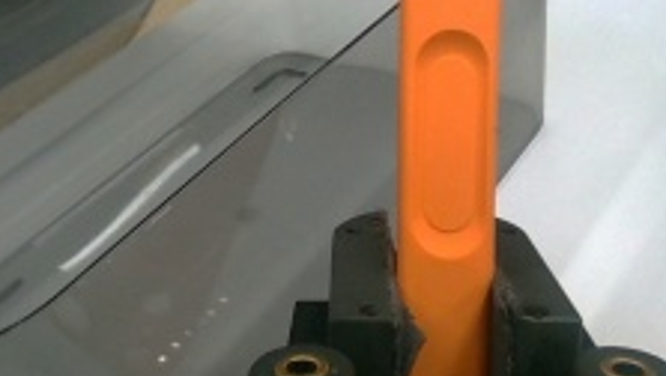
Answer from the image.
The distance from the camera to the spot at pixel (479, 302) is 8.5 cm.
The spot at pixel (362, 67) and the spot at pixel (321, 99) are 1.6 cm apart.
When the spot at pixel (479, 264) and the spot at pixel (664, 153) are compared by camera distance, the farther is the spot at pixel (664, 153).
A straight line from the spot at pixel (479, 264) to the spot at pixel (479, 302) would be 0.5 cm long.
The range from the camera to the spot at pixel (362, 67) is 15.8 cm.
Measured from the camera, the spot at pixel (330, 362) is 7.3 cm away.
